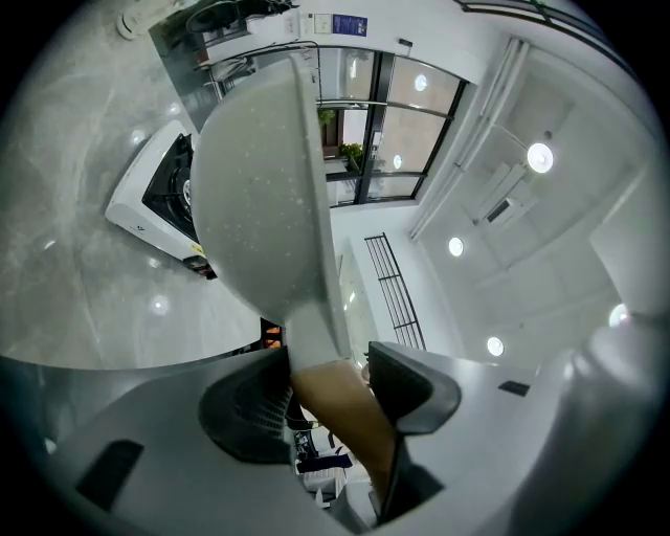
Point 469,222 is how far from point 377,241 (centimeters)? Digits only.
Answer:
257.4
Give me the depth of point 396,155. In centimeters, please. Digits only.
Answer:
275.0
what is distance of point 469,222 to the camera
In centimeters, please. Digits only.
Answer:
316.1
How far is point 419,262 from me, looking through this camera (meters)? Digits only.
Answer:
4.395
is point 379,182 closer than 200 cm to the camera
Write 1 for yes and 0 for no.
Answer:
0
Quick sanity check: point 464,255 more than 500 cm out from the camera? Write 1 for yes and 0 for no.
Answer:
0
